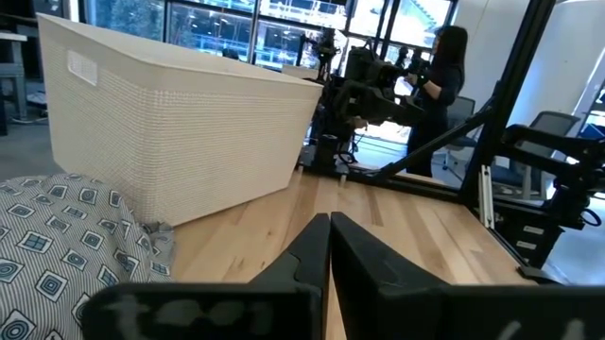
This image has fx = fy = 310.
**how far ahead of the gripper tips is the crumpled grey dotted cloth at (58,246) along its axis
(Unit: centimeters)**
10.0 cm

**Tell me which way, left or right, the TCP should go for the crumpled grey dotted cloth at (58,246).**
Left

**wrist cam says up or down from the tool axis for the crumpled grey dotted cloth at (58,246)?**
Down

